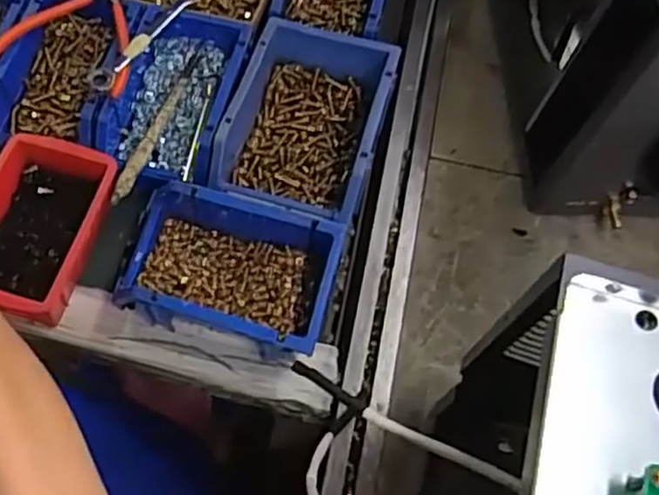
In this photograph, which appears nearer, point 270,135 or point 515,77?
point 270,135

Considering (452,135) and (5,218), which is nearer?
(5,218)

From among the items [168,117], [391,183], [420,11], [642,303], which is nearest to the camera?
[642,303]

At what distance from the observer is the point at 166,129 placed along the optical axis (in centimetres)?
60.5

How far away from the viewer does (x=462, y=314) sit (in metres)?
0.617

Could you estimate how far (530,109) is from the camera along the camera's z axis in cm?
68.7

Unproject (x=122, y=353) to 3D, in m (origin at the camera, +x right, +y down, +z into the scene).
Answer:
(-0.165, 0.084, 0.545)

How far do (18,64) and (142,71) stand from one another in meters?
0.110

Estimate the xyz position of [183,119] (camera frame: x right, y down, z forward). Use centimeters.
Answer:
(-13.2, -11.5, 60.9)

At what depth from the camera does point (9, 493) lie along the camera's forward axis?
0.262 metres

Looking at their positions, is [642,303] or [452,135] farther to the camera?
[452,135]

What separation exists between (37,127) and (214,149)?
0.172m

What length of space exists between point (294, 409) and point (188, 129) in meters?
0.255

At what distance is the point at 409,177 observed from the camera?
68.4cm

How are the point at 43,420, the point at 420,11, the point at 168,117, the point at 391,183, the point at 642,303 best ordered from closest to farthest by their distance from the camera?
the point at 43,420 → the point at 642,303 → the point at 168,117 → the point at 391,183 → the point at 420,11

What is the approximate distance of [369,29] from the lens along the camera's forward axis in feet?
2.083

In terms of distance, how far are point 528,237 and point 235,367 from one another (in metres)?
0.289

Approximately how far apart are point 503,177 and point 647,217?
0.124 meters

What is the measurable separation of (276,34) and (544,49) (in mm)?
278

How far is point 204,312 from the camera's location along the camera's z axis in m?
0.496

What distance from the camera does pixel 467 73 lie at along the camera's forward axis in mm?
734

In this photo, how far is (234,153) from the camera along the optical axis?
60.5cm

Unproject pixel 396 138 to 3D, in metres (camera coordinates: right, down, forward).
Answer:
(0.063, -0.108, 0.702)
